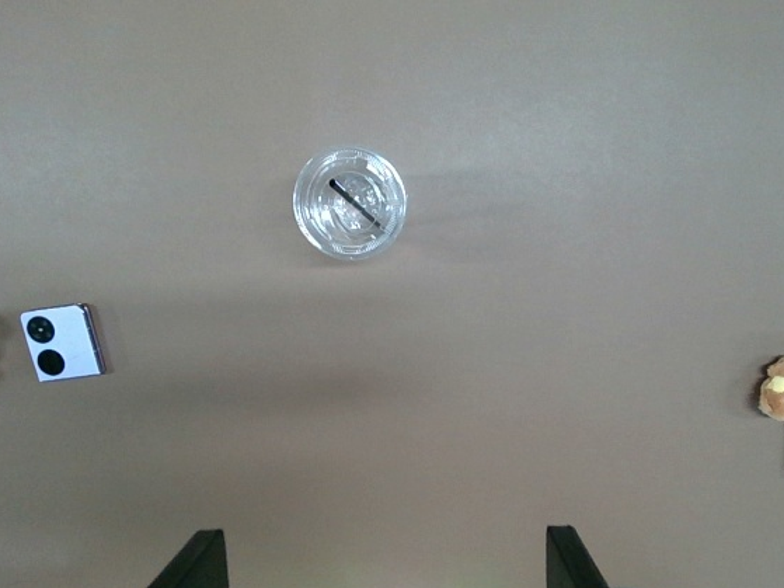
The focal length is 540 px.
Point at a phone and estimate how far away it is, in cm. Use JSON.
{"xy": [62, 340], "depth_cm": 62.5}
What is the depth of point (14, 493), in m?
0.689
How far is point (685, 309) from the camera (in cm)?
63.2
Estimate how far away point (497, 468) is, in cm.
67.9
